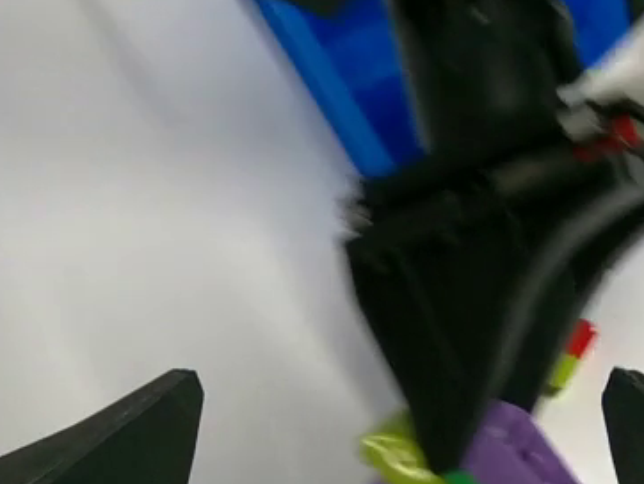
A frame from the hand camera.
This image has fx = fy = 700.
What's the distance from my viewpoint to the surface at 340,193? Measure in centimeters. ~45.6 cm
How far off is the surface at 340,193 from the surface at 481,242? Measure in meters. ~0.250 m
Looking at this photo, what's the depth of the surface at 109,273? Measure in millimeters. ~459 mm
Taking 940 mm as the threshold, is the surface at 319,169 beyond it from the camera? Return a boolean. false
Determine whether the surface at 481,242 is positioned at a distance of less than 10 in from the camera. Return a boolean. true
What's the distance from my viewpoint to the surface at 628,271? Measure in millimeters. ~405 mm
